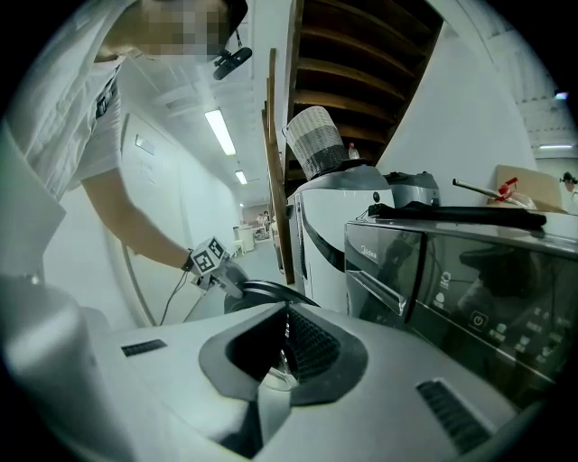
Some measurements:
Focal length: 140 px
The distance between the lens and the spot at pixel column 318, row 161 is 77.2 cm.
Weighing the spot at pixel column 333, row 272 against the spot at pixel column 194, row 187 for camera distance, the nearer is the spot at pixel column 333, row 272.
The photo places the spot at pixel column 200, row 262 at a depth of 32.7 cm.
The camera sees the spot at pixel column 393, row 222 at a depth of 19.9 cm.
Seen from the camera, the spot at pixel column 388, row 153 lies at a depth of 129.8 cm.
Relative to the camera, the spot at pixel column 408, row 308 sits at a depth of 14.0 cm.
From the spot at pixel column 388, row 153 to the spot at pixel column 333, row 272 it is 166.6 cm.
